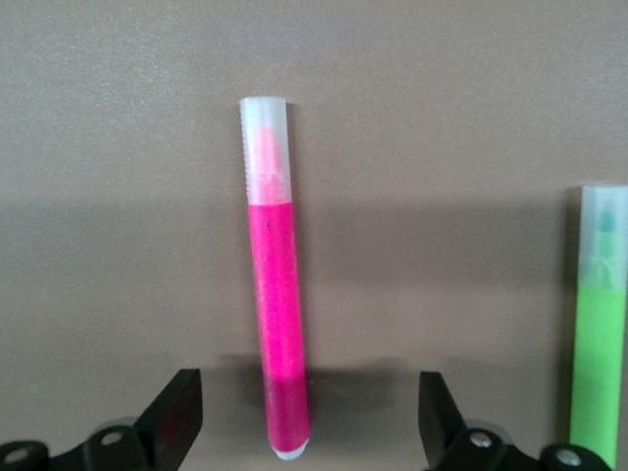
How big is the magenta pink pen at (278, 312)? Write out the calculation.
Real size ≈ 13.1 cm
Endpoints: (262, 97), (289, 459)
Size in the image = √((289 − 262)² + (459 − 97)²) = 363 px
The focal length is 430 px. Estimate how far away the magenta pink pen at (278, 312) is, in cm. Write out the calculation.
Distance = focal length × real size / size in the image = 430 × 13.1 / 363 = 15.5 cm
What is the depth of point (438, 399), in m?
0.13
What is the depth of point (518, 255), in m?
0.15
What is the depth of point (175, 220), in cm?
15.8
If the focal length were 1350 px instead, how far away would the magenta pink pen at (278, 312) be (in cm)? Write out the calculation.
Distance = focal length × real size / size in the image = 1350 × 13.1 / 363 = 48.7 cm
